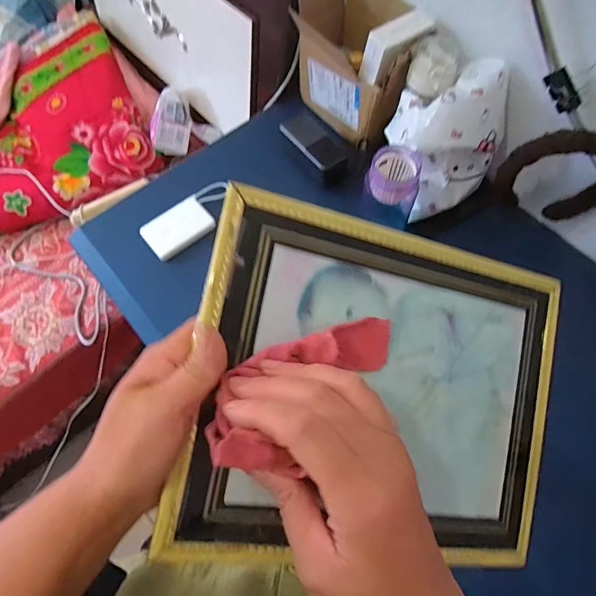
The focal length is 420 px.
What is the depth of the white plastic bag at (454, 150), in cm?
61.0
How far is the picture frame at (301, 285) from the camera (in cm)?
27.5
